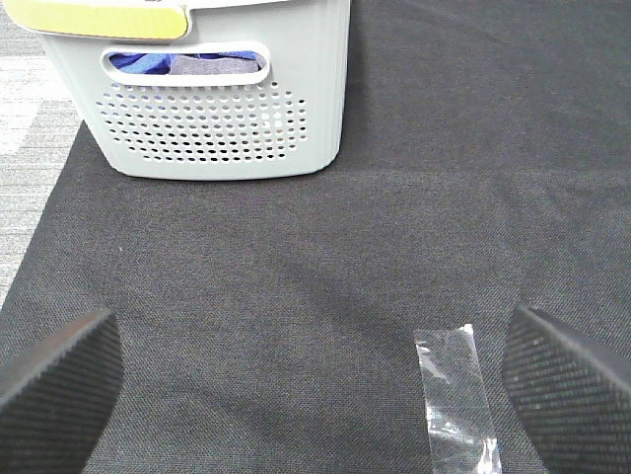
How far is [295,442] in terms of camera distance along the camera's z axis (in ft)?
1.078

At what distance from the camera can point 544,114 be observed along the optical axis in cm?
52.0

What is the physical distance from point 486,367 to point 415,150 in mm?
222

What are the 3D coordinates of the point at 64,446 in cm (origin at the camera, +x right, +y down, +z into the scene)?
(-4.8, 4.5, 9.5)

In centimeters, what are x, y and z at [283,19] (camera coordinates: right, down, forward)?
(-2.0, -13.3, 33.1)

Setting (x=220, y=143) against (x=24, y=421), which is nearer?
(x=24, y=421)

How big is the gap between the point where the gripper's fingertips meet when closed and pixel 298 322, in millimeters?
266

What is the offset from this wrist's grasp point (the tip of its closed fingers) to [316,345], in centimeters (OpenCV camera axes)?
(0.3, 6.7, 24.9)

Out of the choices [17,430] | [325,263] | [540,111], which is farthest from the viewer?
[540,111]

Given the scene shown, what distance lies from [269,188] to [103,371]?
0.359 m

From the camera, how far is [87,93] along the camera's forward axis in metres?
0.381

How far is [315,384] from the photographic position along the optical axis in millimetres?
352

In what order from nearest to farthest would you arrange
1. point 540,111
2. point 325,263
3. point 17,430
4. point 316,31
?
point 17,430, point 316,31, point 325,263, point 540,111

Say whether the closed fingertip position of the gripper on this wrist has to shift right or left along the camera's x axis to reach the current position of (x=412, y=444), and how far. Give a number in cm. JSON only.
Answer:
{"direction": "right", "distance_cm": 6.6}

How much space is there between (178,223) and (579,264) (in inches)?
13.61

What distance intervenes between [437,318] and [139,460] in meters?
0.233

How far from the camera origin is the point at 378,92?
1.785 ft

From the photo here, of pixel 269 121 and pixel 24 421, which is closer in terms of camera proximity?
pixel 24 421

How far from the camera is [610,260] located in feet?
1.351

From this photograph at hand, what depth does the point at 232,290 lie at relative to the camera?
1.307ft

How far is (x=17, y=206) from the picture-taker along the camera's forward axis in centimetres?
121.2

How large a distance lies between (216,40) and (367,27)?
0.331m

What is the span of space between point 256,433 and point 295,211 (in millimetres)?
190

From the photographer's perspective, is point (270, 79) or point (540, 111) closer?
point (270, 79)

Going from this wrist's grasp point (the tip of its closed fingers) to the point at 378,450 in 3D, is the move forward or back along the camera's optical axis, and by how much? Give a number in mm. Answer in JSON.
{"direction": "forward", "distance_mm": 204}

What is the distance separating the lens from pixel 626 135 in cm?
49.9

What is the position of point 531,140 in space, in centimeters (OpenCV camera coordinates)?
(22.2, -7.6, 49.7)
